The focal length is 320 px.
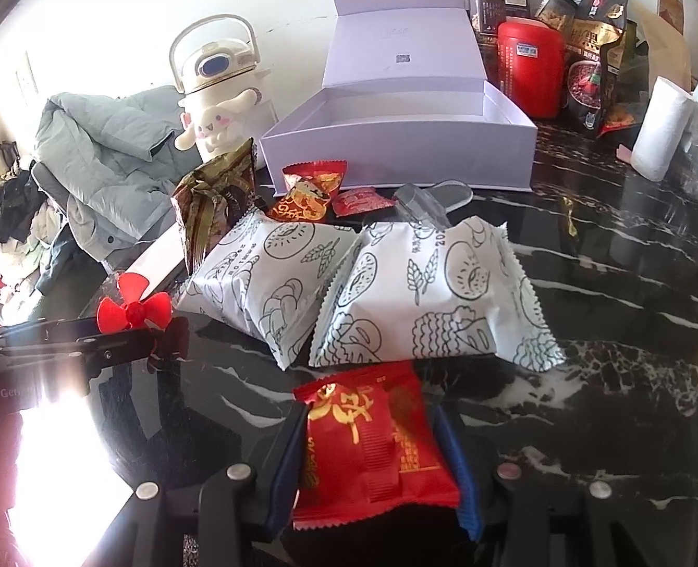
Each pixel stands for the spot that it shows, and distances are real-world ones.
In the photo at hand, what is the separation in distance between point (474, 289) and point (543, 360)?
0.130 feet

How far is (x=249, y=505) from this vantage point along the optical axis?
6.1 cm

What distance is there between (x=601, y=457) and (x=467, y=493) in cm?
8.6

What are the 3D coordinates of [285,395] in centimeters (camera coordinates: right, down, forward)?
(-3.1, 5.3, 14.5)

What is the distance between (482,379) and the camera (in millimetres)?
131

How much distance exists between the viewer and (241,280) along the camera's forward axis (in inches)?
5.71

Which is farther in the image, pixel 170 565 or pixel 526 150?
pixel 526 150

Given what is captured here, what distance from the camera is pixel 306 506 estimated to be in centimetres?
8.0

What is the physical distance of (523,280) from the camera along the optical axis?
13.3cm

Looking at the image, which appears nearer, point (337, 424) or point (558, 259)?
point (337, 424)

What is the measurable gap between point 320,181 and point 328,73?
0.916ft

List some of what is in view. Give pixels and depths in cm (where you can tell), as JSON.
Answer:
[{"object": "red snack packet", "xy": [370, 445], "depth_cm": 8.9}, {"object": "open white box", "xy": [401, 138], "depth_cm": 22.8}, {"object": "red tin", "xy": [529, 65]}, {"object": "paper roll", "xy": [659, 127]}]

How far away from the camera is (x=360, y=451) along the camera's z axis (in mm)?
88

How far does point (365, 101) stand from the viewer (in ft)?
1.322

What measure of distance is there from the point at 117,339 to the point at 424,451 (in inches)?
6.68

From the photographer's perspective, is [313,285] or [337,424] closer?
[337,424]

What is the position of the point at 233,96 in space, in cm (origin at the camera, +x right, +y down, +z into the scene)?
(-11.7, -19.1, 26.8)

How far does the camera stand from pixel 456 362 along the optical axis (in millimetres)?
140
